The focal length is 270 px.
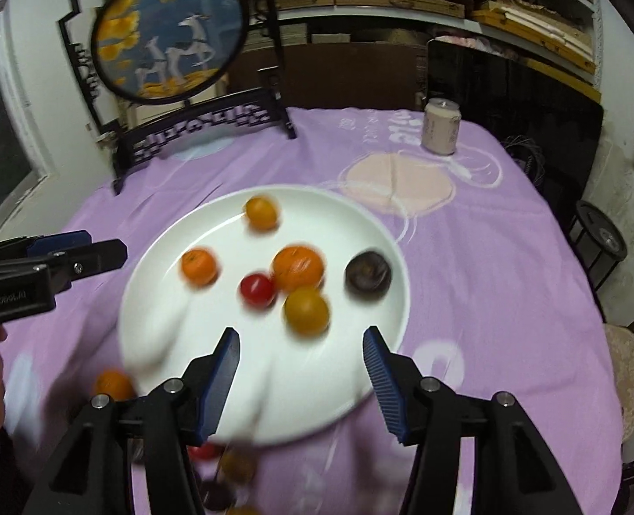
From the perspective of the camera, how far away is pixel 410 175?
35.5 centimetres

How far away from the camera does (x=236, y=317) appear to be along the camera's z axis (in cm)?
22.0

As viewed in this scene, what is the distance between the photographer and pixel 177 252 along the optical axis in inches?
10.32

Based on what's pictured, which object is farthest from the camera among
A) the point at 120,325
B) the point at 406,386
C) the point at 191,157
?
the point at 191,157

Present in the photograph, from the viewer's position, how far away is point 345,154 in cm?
41.0

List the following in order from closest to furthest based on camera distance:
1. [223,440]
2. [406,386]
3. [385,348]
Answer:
[406,386], [385,348], [223,440]

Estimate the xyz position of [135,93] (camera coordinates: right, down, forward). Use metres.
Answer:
(-0.336, -0.314, 0.351)

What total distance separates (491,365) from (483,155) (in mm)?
387

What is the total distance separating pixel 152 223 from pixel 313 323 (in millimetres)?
285

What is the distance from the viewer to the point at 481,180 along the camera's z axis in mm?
341

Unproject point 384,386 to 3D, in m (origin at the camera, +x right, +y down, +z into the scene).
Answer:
(0.024, 0.046, 0.087)

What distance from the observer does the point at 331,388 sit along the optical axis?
0.171 metres

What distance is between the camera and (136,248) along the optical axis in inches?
11.53

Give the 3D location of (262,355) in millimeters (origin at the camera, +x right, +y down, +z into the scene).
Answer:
(-42, 76, 198)

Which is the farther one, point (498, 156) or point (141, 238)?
point (498, 156)

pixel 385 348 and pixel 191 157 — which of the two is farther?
pixel 191 157

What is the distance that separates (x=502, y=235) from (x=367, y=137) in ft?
0.976

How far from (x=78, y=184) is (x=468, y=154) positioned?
1.561 meters

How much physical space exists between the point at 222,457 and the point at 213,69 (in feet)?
1.837

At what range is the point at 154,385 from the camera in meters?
0.160

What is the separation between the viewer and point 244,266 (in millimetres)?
258

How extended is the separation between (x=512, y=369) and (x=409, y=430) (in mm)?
181

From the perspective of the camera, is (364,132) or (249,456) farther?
(364,132)
